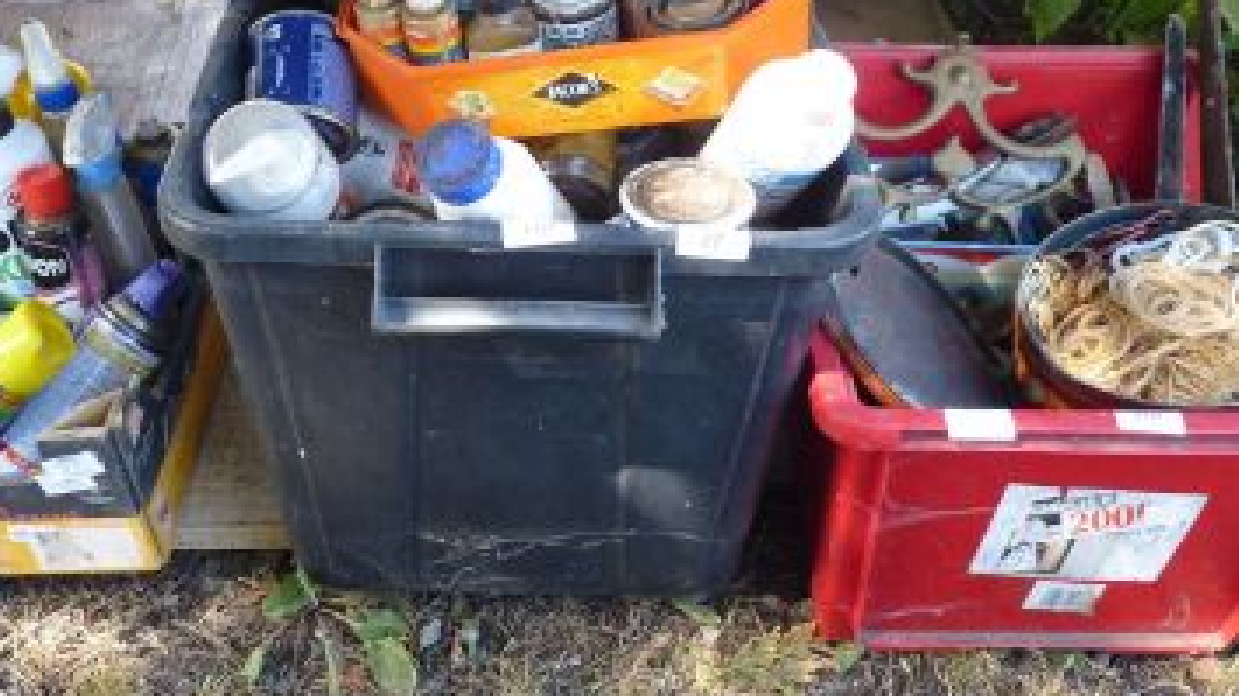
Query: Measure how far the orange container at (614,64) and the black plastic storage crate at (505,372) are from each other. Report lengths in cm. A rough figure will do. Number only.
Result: 21
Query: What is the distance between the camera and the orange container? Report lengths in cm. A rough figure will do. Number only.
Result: 119
